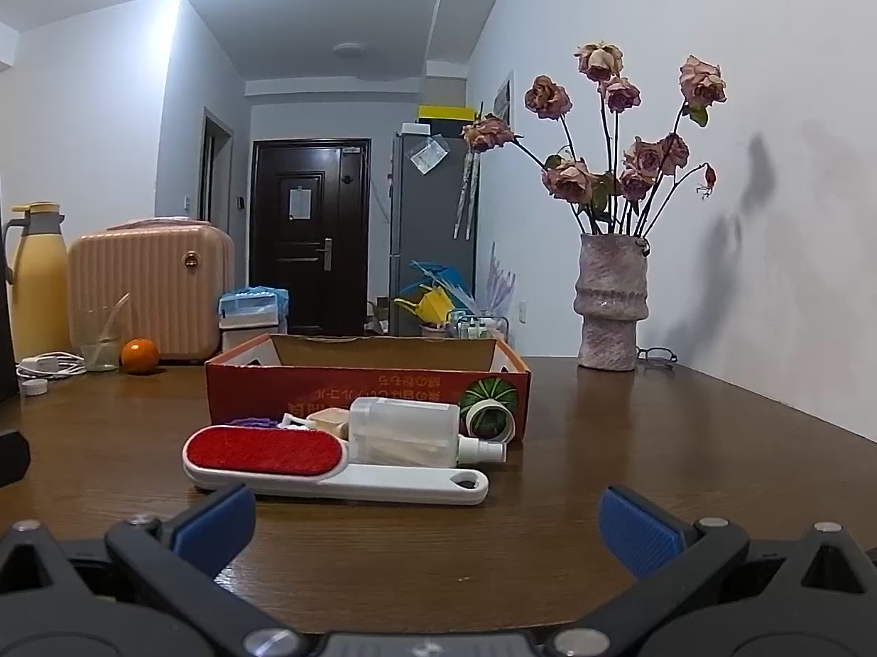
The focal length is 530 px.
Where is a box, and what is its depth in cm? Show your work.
Position in the image: (271, 375)
Endpoints: (206, 374), (528, 389)
Span in pixels = sqrt((528 - 206)^2 + (389 - 374)^2) = 322 px
Physical span ≈ 32.1 cm
Depth = focal length * physical span / span in pixels = 530 * 32.1 / 322 = 52.8 cm
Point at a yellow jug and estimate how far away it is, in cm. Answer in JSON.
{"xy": [38, 276], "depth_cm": 77.4}
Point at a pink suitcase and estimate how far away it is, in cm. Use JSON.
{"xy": [172, 263], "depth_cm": 80.0}
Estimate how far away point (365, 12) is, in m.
3.106
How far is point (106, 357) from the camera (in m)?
0.761
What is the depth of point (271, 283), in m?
5.068
